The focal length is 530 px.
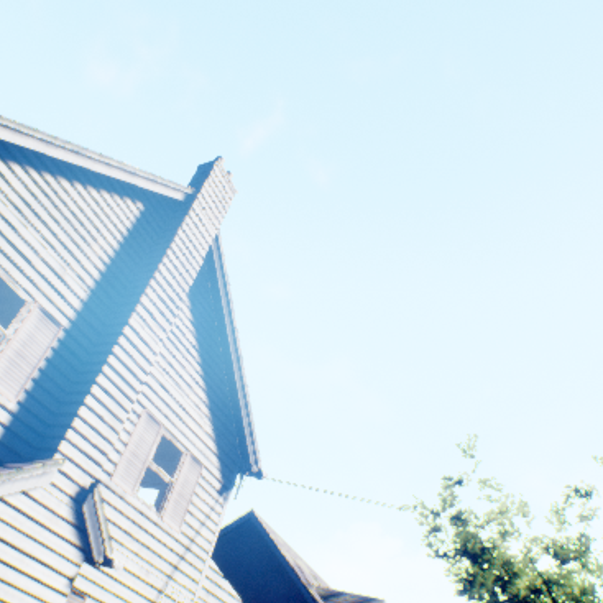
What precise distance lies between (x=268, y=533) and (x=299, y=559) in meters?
5.60

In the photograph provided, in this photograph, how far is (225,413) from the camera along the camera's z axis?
13054mm

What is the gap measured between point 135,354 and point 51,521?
3.29 m

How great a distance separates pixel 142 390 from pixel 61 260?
3144mm

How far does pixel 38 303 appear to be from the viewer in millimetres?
8450

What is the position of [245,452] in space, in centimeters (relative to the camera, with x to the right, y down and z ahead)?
(-149, 385, 1309)

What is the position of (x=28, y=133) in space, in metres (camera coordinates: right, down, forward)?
(-4.51, -2.75, 8.17)

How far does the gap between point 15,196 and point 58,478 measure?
474cm

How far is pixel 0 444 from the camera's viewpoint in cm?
748

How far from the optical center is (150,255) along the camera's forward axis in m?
11.1

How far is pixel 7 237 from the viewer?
26.5ft

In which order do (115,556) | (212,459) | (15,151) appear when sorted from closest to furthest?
(15,151) → (115,556) → (212,459)

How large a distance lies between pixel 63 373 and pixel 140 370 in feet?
4.81

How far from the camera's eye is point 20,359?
26.1 ft

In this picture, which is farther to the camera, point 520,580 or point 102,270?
point 520,580

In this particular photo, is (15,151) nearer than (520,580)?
Yes

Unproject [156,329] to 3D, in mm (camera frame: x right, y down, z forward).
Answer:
(-2960, 570, 10232)

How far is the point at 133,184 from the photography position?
34.3ft

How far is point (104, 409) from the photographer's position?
8.73 m

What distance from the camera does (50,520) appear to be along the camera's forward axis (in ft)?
24.5

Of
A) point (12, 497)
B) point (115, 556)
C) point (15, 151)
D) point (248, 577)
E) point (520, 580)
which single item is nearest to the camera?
point (12, 497)

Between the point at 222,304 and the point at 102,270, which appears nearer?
the point at 102,270

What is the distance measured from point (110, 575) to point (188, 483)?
2.66m
